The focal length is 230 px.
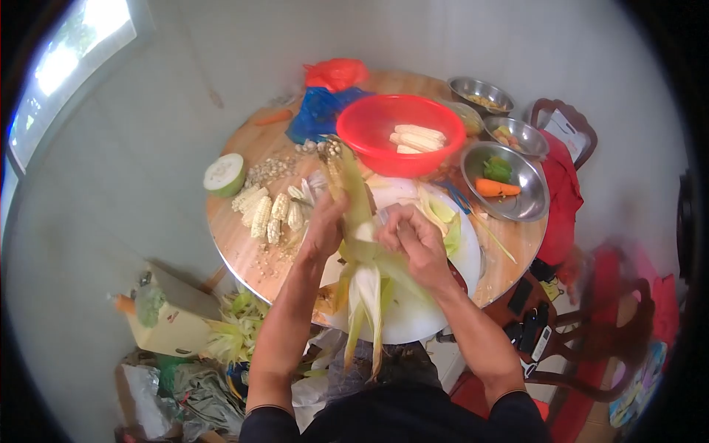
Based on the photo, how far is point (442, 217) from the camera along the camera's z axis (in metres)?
0.51

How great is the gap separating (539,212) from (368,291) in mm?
551

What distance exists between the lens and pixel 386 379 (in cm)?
43.7

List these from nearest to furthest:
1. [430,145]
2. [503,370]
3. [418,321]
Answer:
[503,370] < [418,321] < [430,145]

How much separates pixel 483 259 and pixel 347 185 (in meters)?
0.38

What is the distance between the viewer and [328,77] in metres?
0.91

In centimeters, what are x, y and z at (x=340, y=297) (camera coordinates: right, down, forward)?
(-1.4, 13.9, 43.1)

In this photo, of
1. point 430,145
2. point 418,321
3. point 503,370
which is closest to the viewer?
point 503,370

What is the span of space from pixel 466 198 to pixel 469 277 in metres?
0.24

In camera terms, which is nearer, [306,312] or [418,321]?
[306,312]

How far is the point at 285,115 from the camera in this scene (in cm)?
85.7

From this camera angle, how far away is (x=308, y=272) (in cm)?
36.1

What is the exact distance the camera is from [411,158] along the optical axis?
53.8 cm

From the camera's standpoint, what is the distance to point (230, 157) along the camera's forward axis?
2.089 feet

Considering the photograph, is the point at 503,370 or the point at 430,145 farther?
the point at 430,145

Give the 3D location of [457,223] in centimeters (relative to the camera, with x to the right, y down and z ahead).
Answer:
(25.5, -0.6, 48.1)

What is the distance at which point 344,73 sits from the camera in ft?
3.00

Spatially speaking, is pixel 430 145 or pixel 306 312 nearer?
pixel 306 312

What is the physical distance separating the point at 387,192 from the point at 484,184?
0.921 ft

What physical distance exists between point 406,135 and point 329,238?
46.0 cm

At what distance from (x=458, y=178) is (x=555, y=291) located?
1.28 metres

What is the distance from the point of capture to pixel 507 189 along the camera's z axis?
0.55 m

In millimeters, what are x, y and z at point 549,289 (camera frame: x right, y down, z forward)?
(1314, 412, 984)
